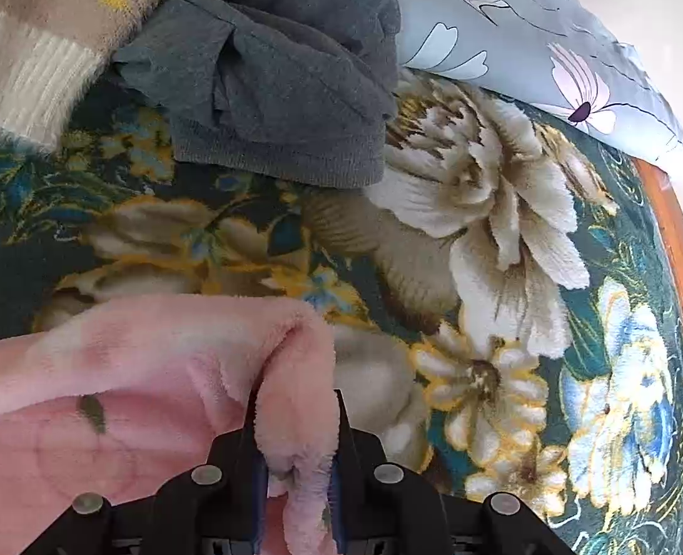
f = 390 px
The spot at (37, 408) is at a depth of 0.11 meters.
The Euclidean distance from the spot at (512, 313) to the spot at (156, 345) measures 0.20 meters.
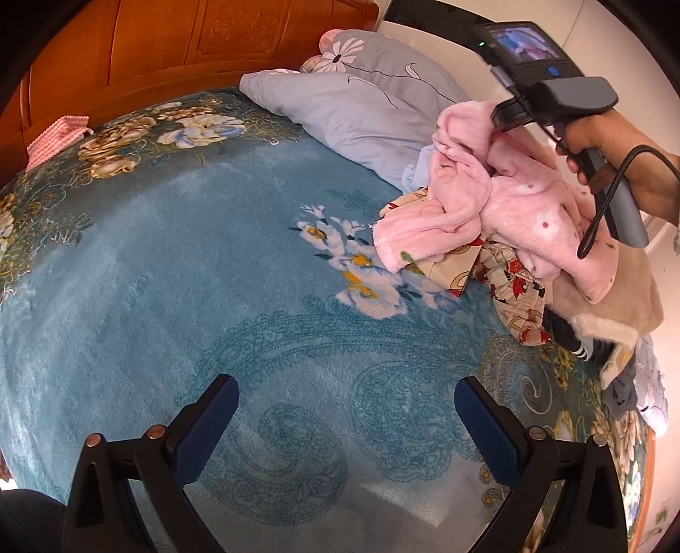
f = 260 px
The spot at (502, 135) is at a depth of 0.24 meters.
The Euclidean distance from the spot at (457, 144) to the spot at (192, 113) measures 0.63 meters.
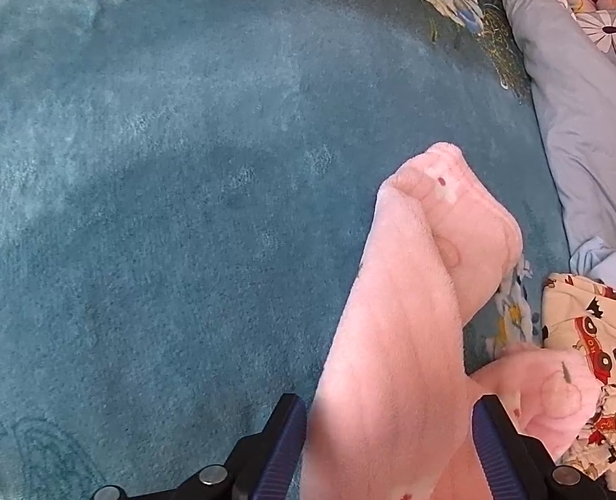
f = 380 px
The spot at (115, 211) is at a depth of 0.16 meters.
The Euclidean distance from the spot at (575, 53) to the spot at (542, 36) measures 0.07 meters.
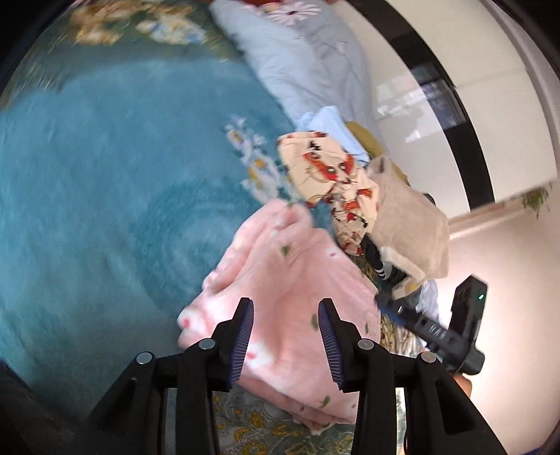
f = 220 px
The spot at (420, 145) is at a depth of 1.32 meters.
The Euclidean distance from the spot at (275, 100) to the spot at (420, 145) measures 1.47 meters.
